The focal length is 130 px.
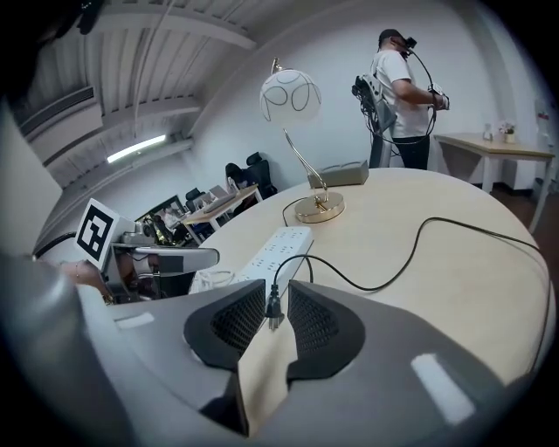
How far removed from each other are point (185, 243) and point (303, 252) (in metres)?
3.340

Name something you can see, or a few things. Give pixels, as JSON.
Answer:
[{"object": "black plug", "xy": [272, 312]}, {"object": "cord", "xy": [375, 288]}]

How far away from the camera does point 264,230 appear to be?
1.371 feet

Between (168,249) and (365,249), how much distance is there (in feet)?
0.934

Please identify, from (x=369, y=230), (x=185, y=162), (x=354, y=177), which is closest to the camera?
(x=369, y=230)

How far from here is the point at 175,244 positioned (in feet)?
8.321

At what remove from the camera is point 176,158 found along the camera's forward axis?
2.774 m

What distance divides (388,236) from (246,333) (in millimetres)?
256

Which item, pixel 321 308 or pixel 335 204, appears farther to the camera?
pixel 335 204

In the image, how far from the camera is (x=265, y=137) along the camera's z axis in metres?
1.820

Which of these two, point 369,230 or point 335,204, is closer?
point 369,230

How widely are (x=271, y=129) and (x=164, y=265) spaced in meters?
2.114

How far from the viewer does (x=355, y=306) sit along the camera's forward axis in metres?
0.063

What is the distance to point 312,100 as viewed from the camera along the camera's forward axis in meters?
0.189

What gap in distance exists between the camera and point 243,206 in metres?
1.839

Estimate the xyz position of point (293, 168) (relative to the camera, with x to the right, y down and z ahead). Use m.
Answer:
(0.192, -0.776, 1.896)

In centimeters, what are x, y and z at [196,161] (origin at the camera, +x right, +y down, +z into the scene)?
(-223.5, -156.1, 299.2)

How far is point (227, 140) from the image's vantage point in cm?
218.0
